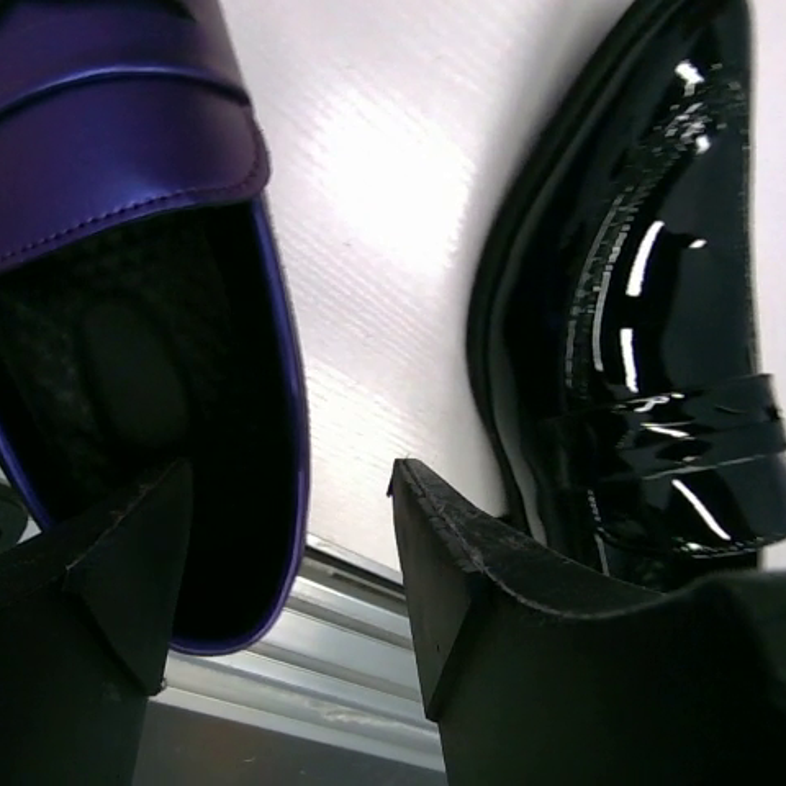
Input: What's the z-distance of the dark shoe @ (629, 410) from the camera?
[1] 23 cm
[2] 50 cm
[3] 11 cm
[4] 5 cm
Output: 1
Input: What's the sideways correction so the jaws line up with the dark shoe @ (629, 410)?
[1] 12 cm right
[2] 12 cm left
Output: 1
